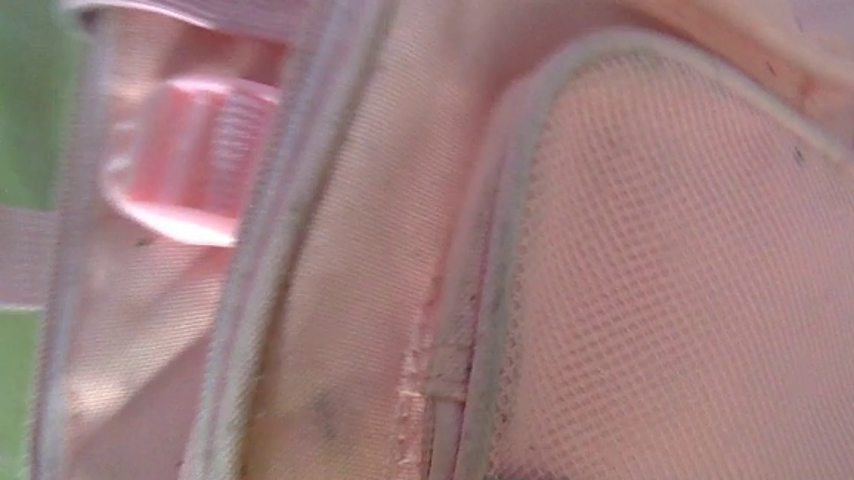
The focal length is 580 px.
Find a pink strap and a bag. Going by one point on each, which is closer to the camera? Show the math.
Pink strap: at (18, 234), depth ≈ 14.3 cm
Bag: at (429, 175), depth ≈ 10.8 cm
Depths: 10.8 < 14.3
Answer: bag
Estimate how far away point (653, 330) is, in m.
0.109
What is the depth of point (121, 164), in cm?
14.1
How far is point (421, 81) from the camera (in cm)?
10.6
